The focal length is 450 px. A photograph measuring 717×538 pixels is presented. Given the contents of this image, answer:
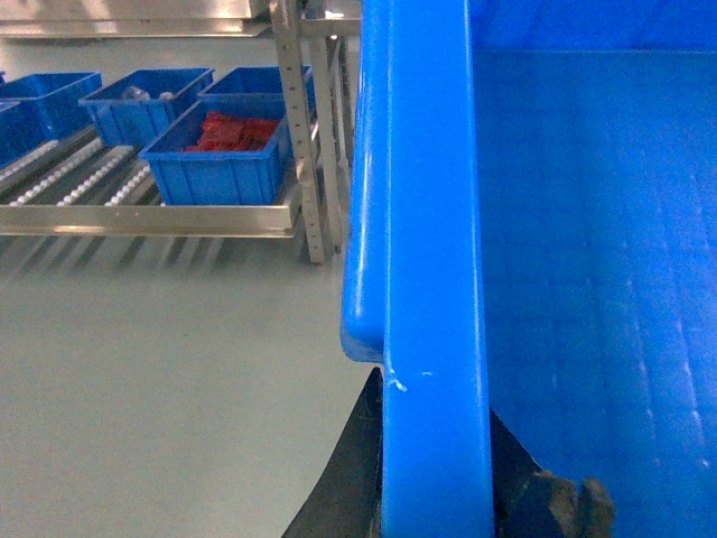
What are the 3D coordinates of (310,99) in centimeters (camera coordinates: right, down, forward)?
(-18.6, -56.8, 142.1)

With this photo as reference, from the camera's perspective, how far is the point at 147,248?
5.551 feet

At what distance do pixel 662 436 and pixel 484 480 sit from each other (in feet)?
0.641

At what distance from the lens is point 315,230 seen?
4.680ft

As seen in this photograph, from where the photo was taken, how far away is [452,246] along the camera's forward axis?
70 mm

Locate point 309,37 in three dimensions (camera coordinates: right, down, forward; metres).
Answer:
(-0.145, -0.583, 1.086)

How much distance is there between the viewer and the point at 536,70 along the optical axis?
274 millimetres

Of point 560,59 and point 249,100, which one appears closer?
point 560,59

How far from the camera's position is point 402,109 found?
7.7cm

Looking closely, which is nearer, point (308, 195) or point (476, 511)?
point (476, 511)

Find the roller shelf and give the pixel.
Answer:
(78, 181)

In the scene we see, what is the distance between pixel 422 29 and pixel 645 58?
264mm

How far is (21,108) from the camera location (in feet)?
5.286

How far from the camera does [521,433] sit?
21.6cm

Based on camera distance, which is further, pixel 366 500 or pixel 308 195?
pixel 308 195

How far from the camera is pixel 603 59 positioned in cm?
27.5

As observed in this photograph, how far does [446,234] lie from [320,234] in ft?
4.584

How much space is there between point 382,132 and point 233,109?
1.610m
